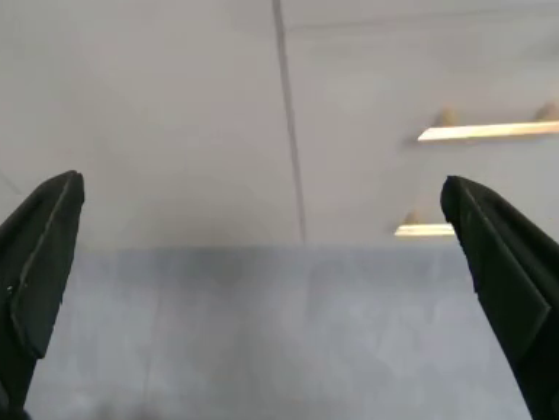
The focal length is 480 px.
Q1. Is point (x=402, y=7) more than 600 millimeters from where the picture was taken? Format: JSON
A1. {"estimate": false}

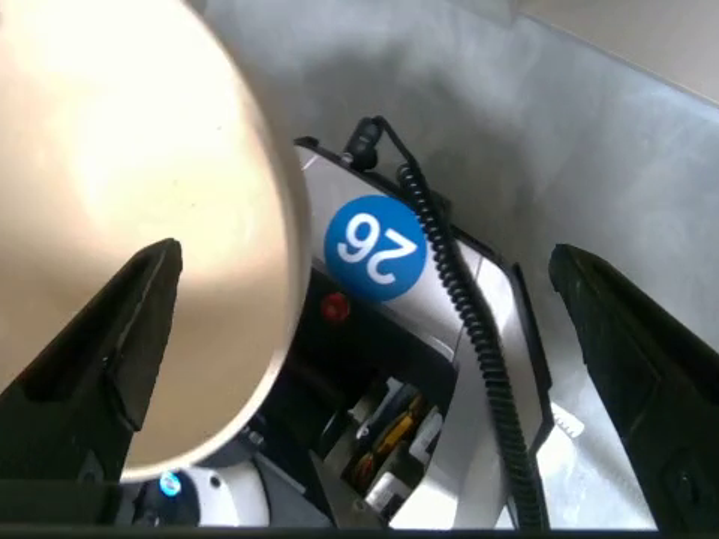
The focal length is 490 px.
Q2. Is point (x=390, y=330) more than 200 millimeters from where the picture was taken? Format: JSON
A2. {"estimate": true}

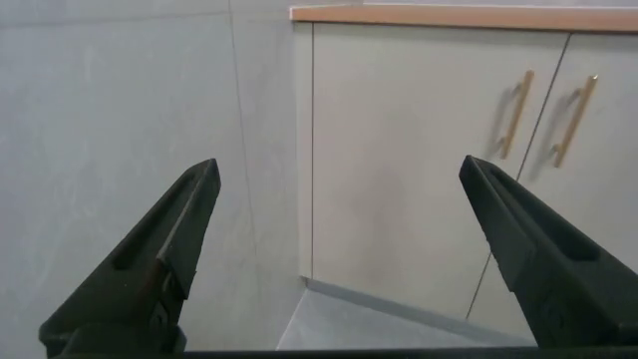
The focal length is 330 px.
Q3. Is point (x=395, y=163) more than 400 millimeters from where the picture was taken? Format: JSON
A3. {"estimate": true}

